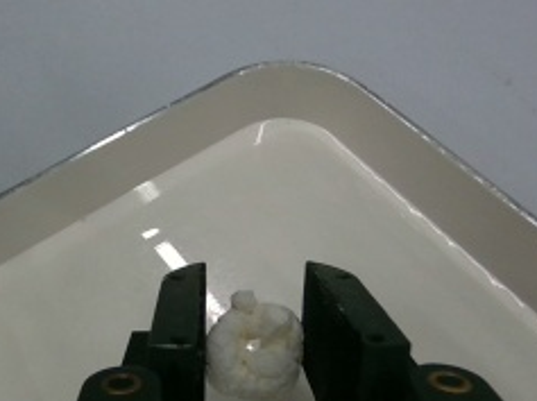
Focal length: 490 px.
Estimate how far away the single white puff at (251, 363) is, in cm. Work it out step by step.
Real size ~ 1.9 cm
Endpoints: (243, 398), (266, 301)
Size in pixels = sqrt((266 - 243)**2 + (398 - 301)**2) = 100 px
Distance from the camera = focal length * real size / size in pixels = 490 * 1.9 / 100 = 9.3 cm
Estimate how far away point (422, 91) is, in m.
0.172
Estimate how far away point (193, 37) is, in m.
0.198
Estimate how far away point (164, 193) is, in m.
0.156
